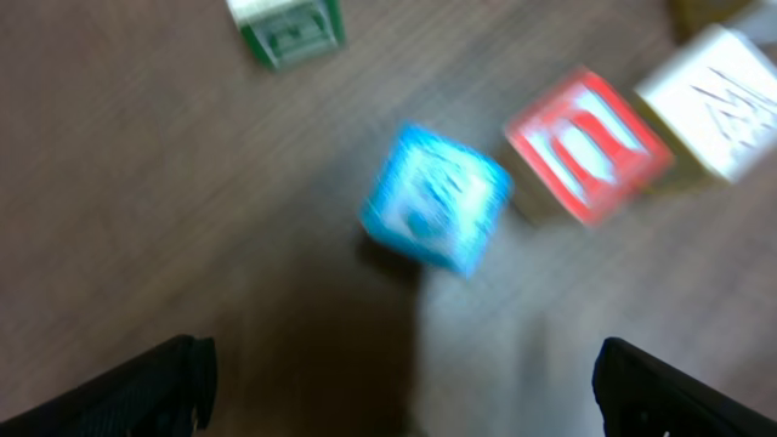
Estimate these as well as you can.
What distance along the pointing axis separates the jaws from the wooden cube at (293, 30)?
[1] 6.5 cm
[2] 3.6 cm
[3] 2.0 cm
[4] 1.1 cm
-> 1
Depth of the red-faced cube at (589, 155) from the viewer?
[1] 22.0 cm
[2] 48.1 cm
[3] 10.1 cm
-> 3
How far is the blue cube at (441, 194) from my fingertips?
[1] 4.3 cm
[2] 7.8 cm
-> 1
Which direction, left or right, aligns the end effector with the red-faced cube at (589, 155)?
[1] left
[2] right
-> 2
What translation, sideways and vertical only, points the jaws at the wooden cube at (293, 30)?
[1] left 2.9 cm, then up 7.1 cm
[2] right 2.9 cm, then down 7.1 cm
[3] right 2.9 cm, then up 7.1 cm
[4] left 2.9 cm, then down 7.1 cm
-> 1
